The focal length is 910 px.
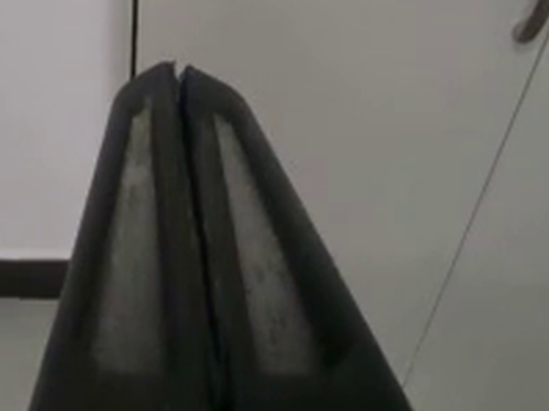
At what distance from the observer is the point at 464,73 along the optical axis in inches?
21.06

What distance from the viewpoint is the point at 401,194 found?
607 mm

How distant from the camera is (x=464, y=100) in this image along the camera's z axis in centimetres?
55.2

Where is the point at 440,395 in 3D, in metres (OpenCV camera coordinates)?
(0.132, 0.156, 0.808)

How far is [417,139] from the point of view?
1.872ft

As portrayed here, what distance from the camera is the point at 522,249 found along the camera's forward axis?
669 millimetres

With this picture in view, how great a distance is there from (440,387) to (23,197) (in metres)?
0.450

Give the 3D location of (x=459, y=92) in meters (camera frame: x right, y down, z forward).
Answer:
(0.103, -0.066, 0.546)

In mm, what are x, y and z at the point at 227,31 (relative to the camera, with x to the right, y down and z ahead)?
(-26, -93, 481)

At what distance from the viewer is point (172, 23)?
469 millimetres

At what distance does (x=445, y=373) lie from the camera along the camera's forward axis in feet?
2.569

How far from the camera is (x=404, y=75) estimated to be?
1.734ft

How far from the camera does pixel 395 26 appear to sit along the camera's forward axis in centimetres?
50.1
